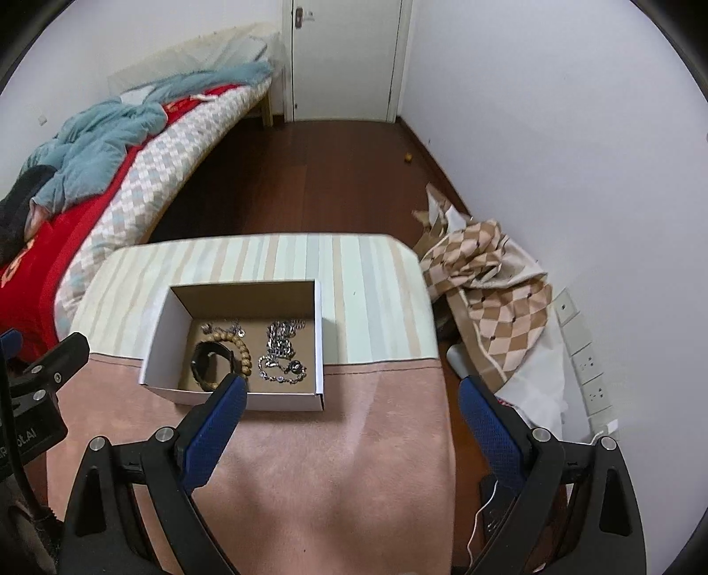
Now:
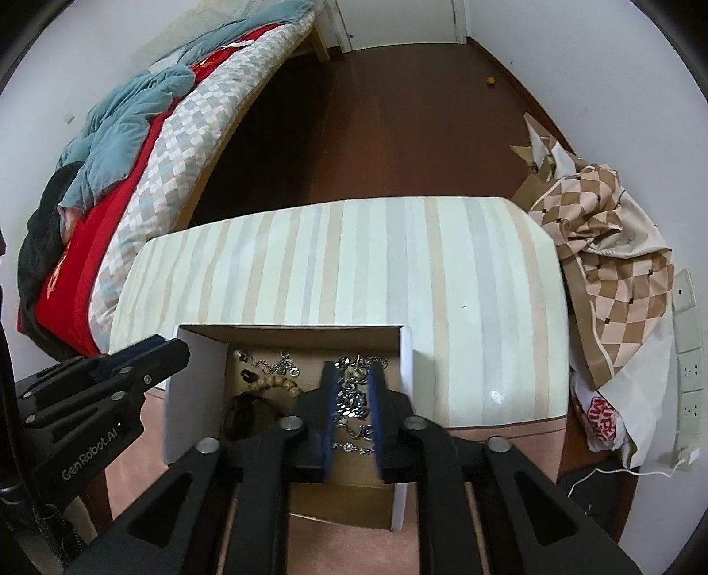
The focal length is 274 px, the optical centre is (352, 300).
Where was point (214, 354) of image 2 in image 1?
[183, 321]
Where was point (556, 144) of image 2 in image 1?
[450, 207]
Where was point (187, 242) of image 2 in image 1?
[157, 253]
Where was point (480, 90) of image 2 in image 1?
[397, 165]
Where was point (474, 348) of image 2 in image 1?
[361, 316]
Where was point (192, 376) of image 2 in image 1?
[169, 326]
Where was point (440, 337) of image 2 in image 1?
[339, 311]
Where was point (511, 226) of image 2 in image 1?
[387, 249]
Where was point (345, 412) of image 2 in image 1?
[277, 354]
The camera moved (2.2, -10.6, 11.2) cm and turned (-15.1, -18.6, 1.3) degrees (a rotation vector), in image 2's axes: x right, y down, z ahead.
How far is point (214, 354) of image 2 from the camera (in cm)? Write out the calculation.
Same point in image 1: (183, 321)
Lens distortion: too large to triangulate
Estimated depth ≈ 22.4 cm
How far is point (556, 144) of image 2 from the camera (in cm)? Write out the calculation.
Same point in image 1: (450, 207)
Lens distortion: too large to triangulate
Estimated depth ≈ 47.4 cm
